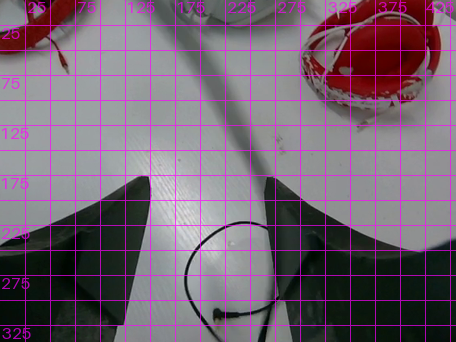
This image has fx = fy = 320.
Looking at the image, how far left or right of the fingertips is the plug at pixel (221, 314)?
right: 0.9 cm
